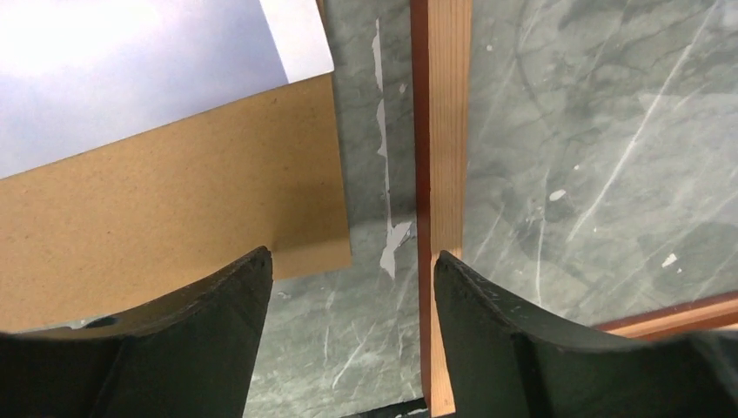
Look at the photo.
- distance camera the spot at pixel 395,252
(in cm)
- 17.9 cm
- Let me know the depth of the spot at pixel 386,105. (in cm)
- 14.4 cm
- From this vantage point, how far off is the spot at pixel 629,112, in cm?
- 16.8 cm
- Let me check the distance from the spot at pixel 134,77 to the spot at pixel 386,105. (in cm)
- 8.5 cm
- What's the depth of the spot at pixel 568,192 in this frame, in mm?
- 183 mm
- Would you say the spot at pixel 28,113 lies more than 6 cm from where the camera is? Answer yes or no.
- yes
